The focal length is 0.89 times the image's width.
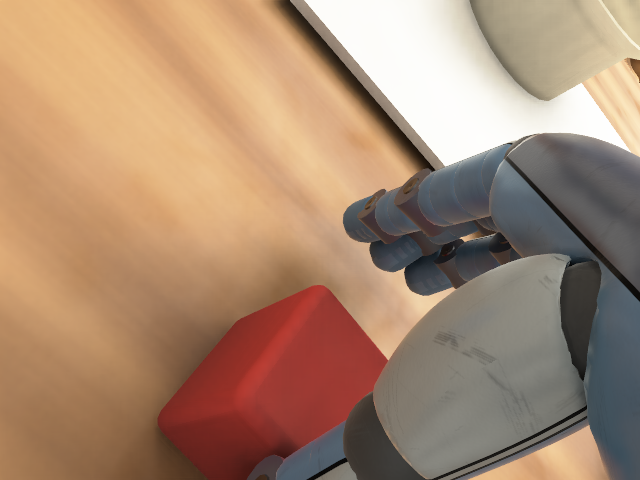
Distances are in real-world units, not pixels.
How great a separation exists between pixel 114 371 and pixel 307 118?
121 mm

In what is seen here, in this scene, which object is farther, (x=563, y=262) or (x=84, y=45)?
(x=84, y=45)

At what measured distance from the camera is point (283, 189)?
0.197 metres

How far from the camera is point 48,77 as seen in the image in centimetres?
15.4

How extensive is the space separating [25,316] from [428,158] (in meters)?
0.178

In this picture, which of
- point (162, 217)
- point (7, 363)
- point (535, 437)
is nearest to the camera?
point (535, 437)

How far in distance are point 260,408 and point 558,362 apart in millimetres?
62

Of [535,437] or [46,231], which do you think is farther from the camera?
[46,231]

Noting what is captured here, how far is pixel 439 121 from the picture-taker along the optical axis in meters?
0.265

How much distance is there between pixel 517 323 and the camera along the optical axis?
76mm

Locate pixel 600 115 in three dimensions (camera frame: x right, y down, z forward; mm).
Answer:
(209, -93, 429)

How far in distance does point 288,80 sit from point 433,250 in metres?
0.089

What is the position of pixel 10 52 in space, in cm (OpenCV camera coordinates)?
(-8.1, -4.9, 14.9)

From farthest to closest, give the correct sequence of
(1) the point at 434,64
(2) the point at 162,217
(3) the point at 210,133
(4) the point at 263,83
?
(1) the point at 434,64 > (4) the point at 263,83 > (3) the point at 210,133 > (2) the point at 162,217

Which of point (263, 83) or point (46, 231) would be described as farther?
point (263, 83)

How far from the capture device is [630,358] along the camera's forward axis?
63 millimetres

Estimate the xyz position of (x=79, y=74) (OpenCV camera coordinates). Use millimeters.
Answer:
(-67, -46, 161)

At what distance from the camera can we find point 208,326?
6.27 inches

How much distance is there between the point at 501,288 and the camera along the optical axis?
0.080m

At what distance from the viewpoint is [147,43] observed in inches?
7.11

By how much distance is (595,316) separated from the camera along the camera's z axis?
0.071 metres

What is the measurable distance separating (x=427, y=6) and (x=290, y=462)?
0.855 feet
